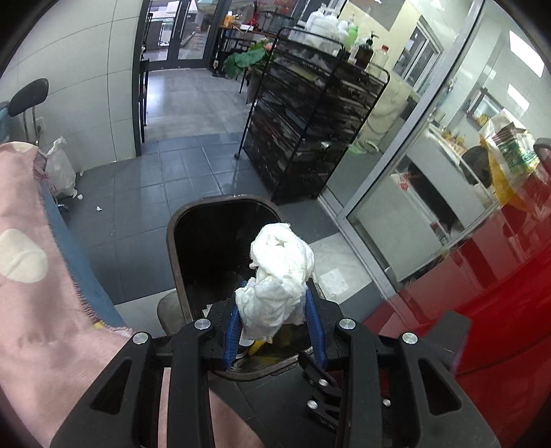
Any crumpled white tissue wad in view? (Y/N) Y
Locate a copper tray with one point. no copper tray in this image
